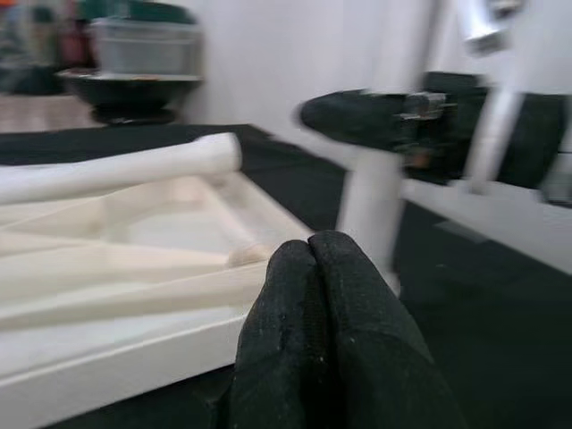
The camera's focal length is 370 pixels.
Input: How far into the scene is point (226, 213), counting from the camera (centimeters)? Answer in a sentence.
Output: The camera is separated from point (226, 213) by 36.2 cm.
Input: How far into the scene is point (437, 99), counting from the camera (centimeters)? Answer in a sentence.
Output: The camera is separated from point (437, 99) by 18.8 cm.
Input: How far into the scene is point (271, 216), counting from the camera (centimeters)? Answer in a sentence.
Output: The camera is separated from point (271, 216) by 35.5 cm.
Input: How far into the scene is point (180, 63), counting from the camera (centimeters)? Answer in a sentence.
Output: The camera is separated from point (180, 63) by 100.5 cm.
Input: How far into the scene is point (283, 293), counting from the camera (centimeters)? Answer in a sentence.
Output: The camera is separated from point (283, 293) by 6.8 cm.
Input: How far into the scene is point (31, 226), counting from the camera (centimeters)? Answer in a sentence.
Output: The camera is separated from point (31, 226) by 29.0 cm.
